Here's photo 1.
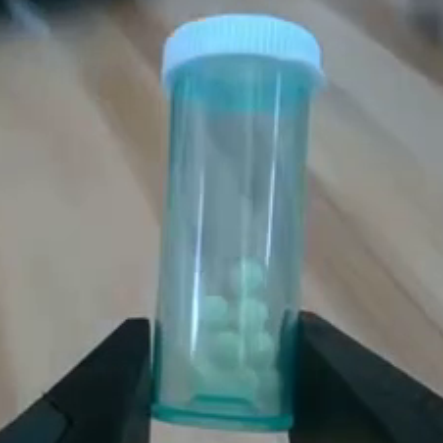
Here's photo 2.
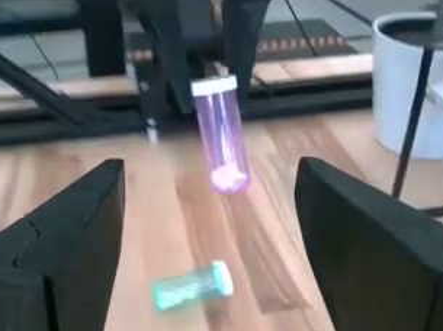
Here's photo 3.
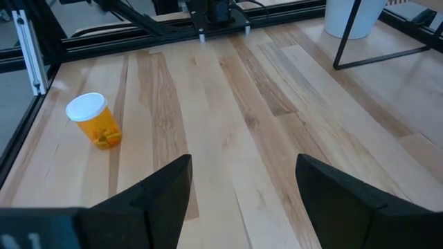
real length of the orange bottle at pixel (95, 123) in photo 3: 3.0 inches
